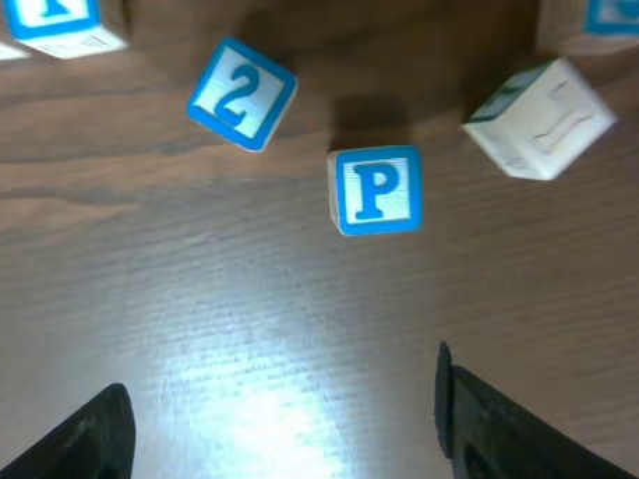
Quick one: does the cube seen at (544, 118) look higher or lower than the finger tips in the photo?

higher

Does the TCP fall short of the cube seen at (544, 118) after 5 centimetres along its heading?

yes

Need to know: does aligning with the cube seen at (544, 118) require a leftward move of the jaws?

no

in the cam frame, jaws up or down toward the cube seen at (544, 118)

up

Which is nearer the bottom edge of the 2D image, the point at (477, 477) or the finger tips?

the point at (477, 477)

